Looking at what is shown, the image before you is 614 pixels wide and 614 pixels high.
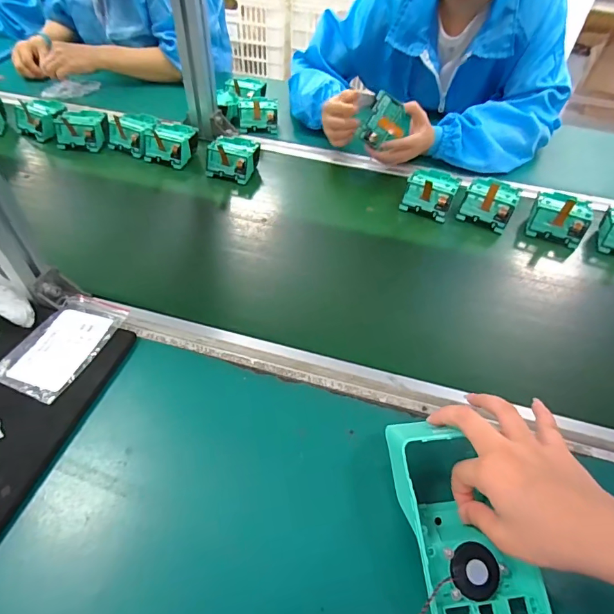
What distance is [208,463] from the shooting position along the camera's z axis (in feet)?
1.16

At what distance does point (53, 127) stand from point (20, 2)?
706 millimetres

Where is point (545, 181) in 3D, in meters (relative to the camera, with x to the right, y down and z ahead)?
(0.516, -0.271, 0.868)

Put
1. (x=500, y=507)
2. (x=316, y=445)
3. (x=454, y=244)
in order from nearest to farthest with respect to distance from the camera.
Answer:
(x=500, y=507), (x=316, y=445), (x=454, y=244)

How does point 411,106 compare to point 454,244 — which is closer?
point 454,244

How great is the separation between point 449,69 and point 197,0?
1.529 feet

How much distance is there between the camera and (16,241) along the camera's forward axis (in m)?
0.41

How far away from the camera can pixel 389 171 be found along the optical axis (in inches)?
27.78

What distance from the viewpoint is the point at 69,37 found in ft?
3.24

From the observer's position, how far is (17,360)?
400 millimetres

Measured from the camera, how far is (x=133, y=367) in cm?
40.3

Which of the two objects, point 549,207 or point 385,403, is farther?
point 549,207

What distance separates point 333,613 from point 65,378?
12.15 inches

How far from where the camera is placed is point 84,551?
303 millimetres

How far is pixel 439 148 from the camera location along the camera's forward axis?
709 millimetres

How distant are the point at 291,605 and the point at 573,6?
1.61 metres

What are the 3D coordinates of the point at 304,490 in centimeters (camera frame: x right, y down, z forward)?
(-0.2, 15.5, 33.9)

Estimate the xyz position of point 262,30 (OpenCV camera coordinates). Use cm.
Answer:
(-15.9, -98.2, 142.6)

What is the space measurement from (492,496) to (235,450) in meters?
0.21

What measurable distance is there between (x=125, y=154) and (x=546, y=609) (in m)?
0.80

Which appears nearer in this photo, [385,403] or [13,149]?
[385,403]

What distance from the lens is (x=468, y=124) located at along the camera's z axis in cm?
68.5

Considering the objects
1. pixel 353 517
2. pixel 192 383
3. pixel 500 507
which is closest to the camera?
pixel 500 507
